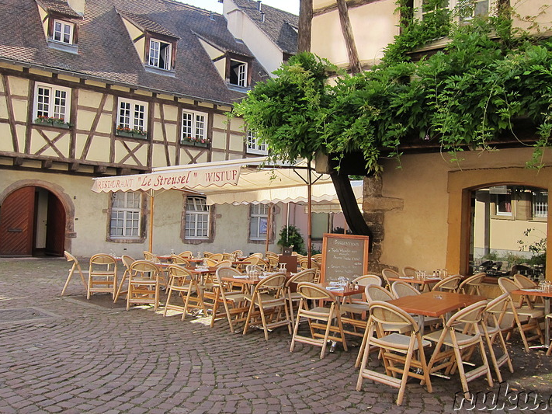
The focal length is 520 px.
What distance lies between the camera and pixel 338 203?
1119cm

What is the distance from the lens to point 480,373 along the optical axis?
4190mm

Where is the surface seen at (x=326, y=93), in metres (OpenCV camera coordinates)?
(0.60, -1.34, 6.15)

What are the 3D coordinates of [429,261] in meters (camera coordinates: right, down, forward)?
(2.06, 0.73, 6.95)

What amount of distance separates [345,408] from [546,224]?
4.00 metres

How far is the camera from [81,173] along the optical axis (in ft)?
50.6

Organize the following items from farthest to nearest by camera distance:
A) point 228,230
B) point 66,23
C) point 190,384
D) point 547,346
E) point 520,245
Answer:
point 228,230, point 66,23, point 520,245, point 547,346, point 190,384

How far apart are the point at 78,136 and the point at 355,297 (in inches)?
429

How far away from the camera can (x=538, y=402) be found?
3.93 metres

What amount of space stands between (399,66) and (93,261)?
5548 millimetres

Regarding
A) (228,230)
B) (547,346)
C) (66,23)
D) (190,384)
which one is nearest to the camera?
(190,384)

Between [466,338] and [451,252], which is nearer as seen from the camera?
[466,338]

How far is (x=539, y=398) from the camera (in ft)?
13.2

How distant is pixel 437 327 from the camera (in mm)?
6459

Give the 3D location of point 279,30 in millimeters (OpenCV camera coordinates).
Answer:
(165, -7356, 21765)

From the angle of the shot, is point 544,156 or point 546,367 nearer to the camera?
point 546,367

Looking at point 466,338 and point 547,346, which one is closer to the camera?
point 466,338

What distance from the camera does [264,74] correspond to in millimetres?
20617

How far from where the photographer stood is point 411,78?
575 cm

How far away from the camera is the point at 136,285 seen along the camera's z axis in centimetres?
868

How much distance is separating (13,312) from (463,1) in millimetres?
6873

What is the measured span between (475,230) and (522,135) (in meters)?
2.01

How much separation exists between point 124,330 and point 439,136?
13.8 feet
